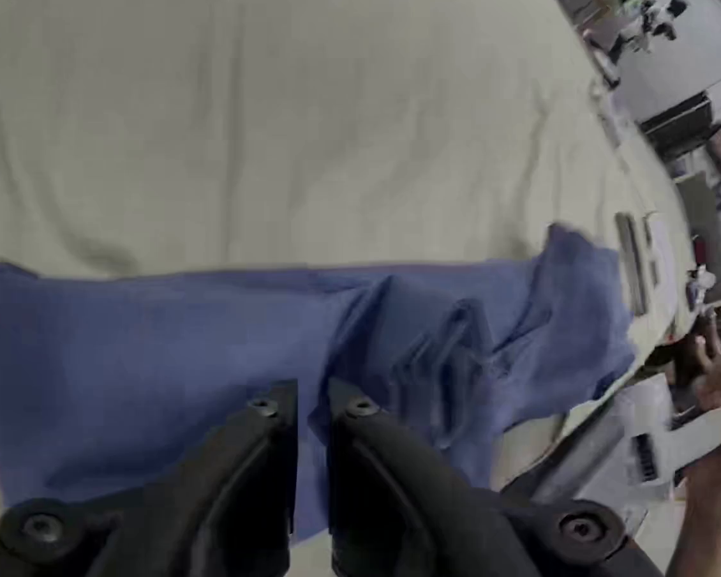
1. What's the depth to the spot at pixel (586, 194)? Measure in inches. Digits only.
15.4
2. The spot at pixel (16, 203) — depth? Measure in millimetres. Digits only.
87
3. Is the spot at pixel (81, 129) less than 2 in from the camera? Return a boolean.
False
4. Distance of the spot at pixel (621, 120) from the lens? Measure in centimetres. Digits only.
55.7
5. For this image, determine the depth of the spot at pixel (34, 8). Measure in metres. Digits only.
0.086
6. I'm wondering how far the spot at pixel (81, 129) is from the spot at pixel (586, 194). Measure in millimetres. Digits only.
488
